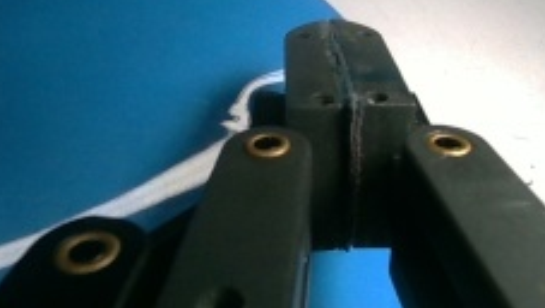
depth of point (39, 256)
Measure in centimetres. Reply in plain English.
Measured from the camera, point (39, 256) is 6 centimetres away.
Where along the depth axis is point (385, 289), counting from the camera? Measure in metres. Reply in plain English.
The camera sees point (385, 289) at a depth of 0.10 metres.
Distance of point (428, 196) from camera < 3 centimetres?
no
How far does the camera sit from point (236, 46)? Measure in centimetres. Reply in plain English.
Along the camera's viewing axis, point (236, 46) is 12 centimetres out.
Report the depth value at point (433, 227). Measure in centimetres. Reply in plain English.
Relative to the camera, point (433, 227) sits at a depth of 7 centimetres.
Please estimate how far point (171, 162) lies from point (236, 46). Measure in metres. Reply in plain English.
In the real scene, point (171, 162) and point (236, 46) are separated by 0.03 metres, point to point.
